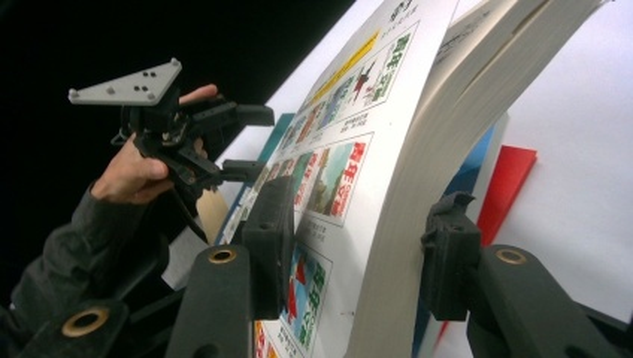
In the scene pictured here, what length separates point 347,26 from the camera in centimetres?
49.1

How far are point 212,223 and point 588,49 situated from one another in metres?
0.458

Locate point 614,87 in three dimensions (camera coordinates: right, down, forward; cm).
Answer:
(20.1, -6.2, 21.7)

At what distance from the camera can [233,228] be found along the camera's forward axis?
1.072 feet

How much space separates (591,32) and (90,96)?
0.396 meters

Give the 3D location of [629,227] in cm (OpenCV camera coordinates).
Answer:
(17.1, 2.6, 17.7)

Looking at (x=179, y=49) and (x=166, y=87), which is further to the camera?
(x=179, y=49)

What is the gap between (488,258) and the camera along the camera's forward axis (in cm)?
6.9

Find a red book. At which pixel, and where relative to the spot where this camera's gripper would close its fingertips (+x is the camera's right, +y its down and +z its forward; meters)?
(506, 187), offset (0.121, -0.001, 0.107)

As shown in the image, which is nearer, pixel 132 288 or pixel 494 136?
pixel 494 136

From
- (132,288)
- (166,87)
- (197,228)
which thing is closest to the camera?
(166,87)

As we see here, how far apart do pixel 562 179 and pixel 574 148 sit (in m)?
0.025

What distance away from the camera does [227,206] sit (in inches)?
17.45

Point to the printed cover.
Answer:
(351, 164)

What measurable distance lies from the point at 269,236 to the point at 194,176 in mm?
247

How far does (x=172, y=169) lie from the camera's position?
0.981 feet

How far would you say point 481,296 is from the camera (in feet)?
0.222

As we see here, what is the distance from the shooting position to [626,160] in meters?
0.193

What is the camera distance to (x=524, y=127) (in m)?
0.241
